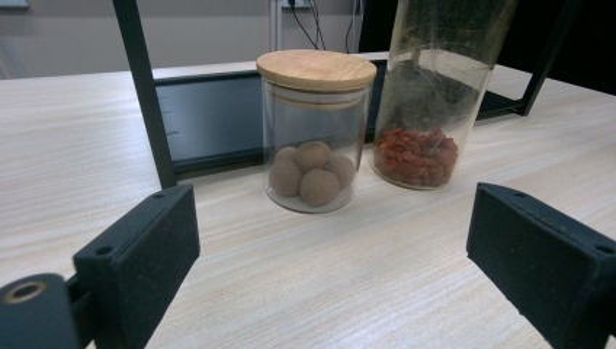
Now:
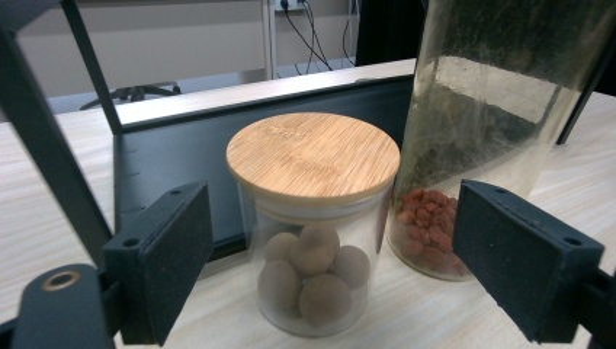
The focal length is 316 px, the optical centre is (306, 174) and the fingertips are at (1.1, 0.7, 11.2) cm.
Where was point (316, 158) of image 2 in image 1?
[319, 67]
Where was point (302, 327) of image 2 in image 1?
[302, 207]
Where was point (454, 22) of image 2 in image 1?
out of view
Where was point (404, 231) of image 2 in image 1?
[383, 155]
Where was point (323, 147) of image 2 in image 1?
[323, 63]
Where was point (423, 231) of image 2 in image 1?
[398, 154]
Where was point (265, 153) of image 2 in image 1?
[283, 63]
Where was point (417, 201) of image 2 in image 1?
[396, 136]
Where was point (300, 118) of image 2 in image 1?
[307, 51]
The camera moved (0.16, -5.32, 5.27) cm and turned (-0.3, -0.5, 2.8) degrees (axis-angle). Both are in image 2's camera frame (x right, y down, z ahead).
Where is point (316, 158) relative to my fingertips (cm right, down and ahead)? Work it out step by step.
In image 1: (319, 67)
Lens distortion: small
Corrected for the turn = (319, 67) rotated by (0.3, 0.5, -2.8) degrees = (316, 65)
Disparity in y = 65 - 158 = -93 px
Pixels from centre = 65 - 174 = -109 px
Depth = (focal length * move down - pixels from centre * move ahead) / disparity = (316 * (-5.32) - (-109) * 5.27) / (-93) = (-1681.12 - (-574.43)) / (-93) = -1106.69 / (-93) = 11.9 cm
Right of the camera = (x - centre x) * depth / focal length = (316 - 306) * 11.9 / 316 = 0.4 cm
Down from the camera = (y - centre y) * depth / focal length = (158 - 174) * 11.9 / 316 = -0.6 cm
Offset = (right, down, depth) - fingertips = (0.4, -0.6, 11.9) - (1.1, 0.7, 11.2) = (-0.7, -1.3, 0.7) cm
Between the fingers? maybe
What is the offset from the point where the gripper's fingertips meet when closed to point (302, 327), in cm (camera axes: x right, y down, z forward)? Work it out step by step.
In image 1: (302, 207)
Lens distortion: small
Corrected for the turn = (302, 207) rotated by (0.3, 0.5, -2.8) degrees = (306, 205)
Disparity in y = 205 - 327 = -122 px
Pixels from centre = 205 - 174 = 31 px
Depth = (focal length * move down - pixels from centre * move ahead) / disparity = (316 * (-5.32) - 31 * 5.27) / (-122) = (-1681.12 - 163.37) / (-122) = -1844.49 / (-122) = 15.1 cm
Right of the camera = (x - centre x) * depth / focal length = (302 - 306) * 15.1 / 316 = -0.2 cm
Down from the camera = (y - centre y) * depth / focal length = (327 - 174) * 15.1 / 316 = 7.3 cm
Offset = (right, down, depth) - fingertips = (-0.2, 7.3, 15.1) - (1.1, 0.7, 11.2) = (-1.3, 6.6, 3.9) cm
Between the fingers? no
